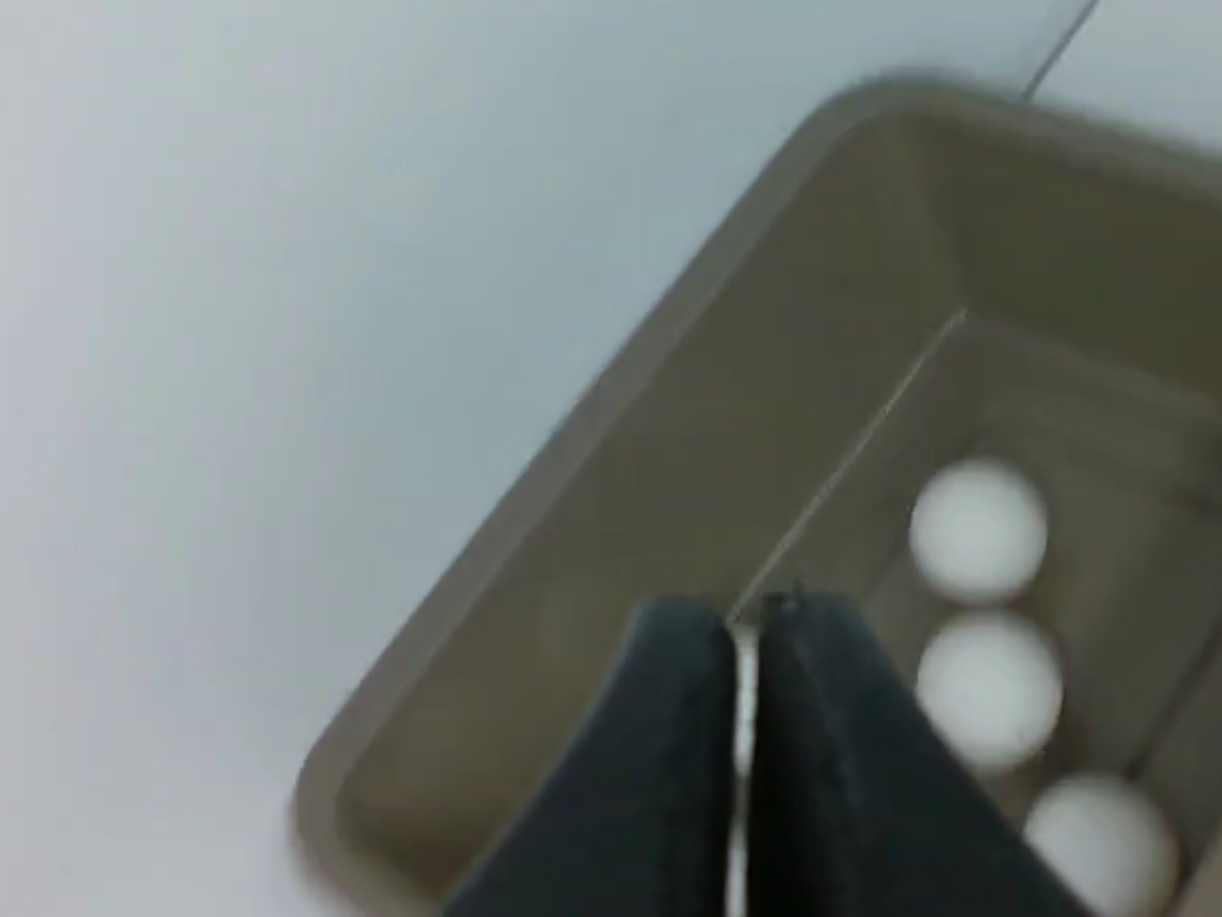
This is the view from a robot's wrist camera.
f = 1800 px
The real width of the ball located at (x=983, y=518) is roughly 4.0 centimeters.
